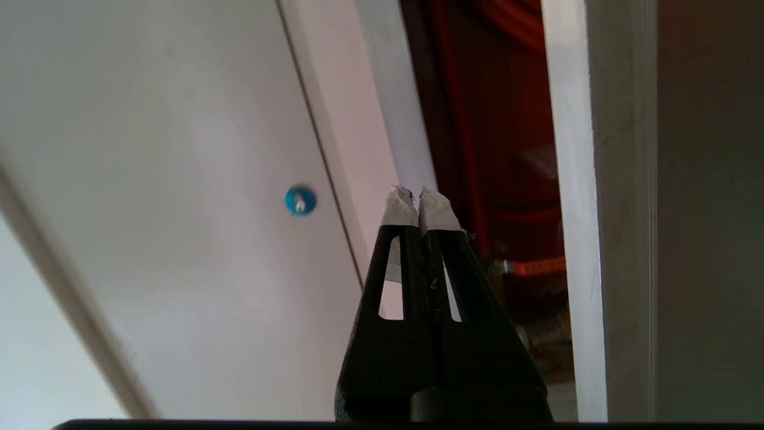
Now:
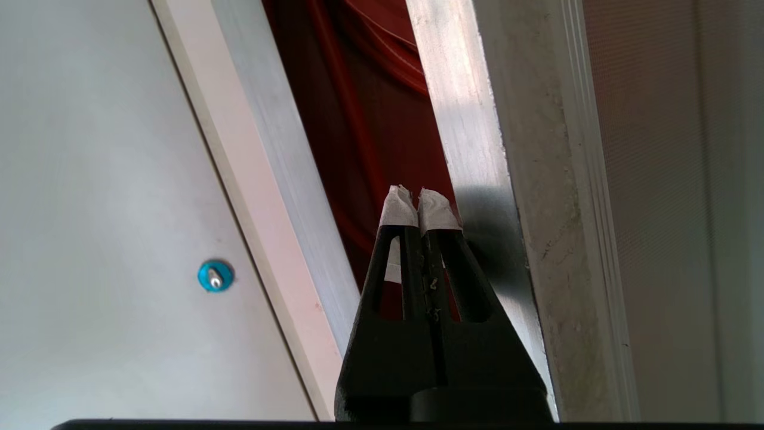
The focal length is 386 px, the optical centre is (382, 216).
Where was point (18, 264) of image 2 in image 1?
[141, 174]
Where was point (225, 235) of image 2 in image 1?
[312, 164]
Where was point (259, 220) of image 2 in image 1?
[345, 152]
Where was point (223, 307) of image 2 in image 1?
[304, 228]
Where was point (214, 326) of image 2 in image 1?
[295, 245]
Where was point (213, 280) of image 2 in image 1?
[298, 205]
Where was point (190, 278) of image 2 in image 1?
[276, 201]
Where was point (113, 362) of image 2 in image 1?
[210, 265]
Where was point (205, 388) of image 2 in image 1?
[282, 297]
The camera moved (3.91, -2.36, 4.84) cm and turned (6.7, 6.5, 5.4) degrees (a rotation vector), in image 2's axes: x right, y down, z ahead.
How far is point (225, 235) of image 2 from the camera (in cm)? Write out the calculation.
Same point in image 1: (312, 164)
Lens distortion: small
Corrected for the turn = (312, 164) rotated by (-6.7, -6.5, -5.4) degrees = (264, 218)
Disparity in x = 264 − 225 = 39 px
Pixels from centre = 264 − 382 = -118 px
Depth = (focal length × move right − pixels from centre × move ahead) / disparity = (386 × 3.91 − (-118) × 4.84) / 39 = (1509.26 − (-571.12)) / 39 = 2080.38 / 39 = 53.3 cm
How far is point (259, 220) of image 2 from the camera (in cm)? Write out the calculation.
Same point in image 1: (345, 152)
Lens distortion: small
Corrected for the turn = (345, 152) rotated by (-6.7, -6.5, -5.4) degrees = (297, 203)
Disparity in x = 297 − 259 = 38 px
Pixels from centre = 297 − 382 = -85 px
Depth = (focal length × move right − pixels from centre × move ahead) / disparity = (386 × 3.91 − (-85) × 4.84) / 38 = (1509.26 − (-411.4)) / 38 = 1920.66 / 38 = 50.5 cm
